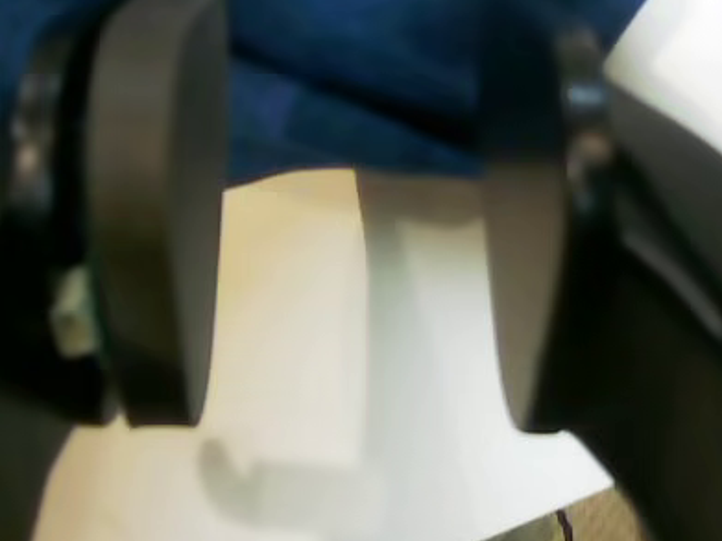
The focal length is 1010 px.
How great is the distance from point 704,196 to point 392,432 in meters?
0.12

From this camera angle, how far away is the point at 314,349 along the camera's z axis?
7.52 inches

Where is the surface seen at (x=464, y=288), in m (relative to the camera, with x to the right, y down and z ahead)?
(0.018, 0.003, 0.183)

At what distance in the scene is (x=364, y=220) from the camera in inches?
7.16

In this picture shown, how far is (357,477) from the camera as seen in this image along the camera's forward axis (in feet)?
0.65

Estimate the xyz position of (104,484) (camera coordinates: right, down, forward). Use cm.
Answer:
(-5.1, 4.2, 20.6)

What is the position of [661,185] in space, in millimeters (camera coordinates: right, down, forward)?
(25, -7, 86)

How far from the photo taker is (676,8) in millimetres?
163

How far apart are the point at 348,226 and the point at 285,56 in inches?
1.94

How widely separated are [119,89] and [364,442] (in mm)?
118

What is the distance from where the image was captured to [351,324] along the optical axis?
7.41 inches

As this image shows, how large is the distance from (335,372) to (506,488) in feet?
0.12

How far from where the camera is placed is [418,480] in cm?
19.6

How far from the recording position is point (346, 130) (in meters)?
0.14

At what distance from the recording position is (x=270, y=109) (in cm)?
13.9

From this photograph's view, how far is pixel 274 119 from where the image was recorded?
140 mm
